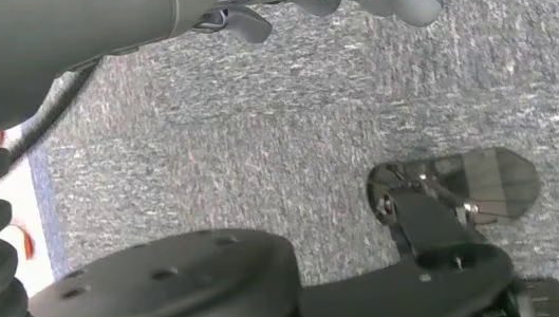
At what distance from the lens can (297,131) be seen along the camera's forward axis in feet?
0.924

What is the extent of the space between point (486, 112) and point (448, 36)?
1.62 inches

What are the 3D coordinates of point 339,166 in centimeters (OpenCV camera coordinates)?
(3.6, 0.4, 26.9)

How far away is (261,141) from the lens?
0.988 ft

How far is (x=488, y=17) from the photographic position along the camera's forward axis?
0.652ft

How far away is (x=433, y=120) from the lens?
0.227m

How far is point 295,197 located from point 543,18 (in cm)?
17.4

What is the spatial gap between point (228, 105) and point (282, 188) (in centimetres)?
6.7

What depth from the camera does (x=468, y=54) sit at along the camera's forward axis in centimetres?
20.8

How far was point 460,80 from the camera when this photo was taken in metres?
0.214

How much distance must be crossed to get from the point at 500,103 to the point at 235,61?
0.544 ft

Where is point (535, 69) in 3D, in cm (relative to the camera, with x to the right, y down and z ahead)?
(11.4, -4.0, 19.3)

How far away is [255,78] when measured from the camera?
11.48 inches

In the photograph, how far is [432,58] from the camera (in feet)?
0.720

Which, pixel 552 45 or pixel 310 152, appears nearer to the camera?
pixel 552 45

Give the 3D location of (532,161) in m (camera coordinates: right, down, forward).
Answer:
(0.118, 0.001, 0.203)

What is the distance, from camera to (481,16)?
200 millimetres

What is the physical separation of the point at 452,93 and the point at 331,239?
0.392 feet

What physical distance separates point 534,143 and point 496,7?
6.5 centimetres
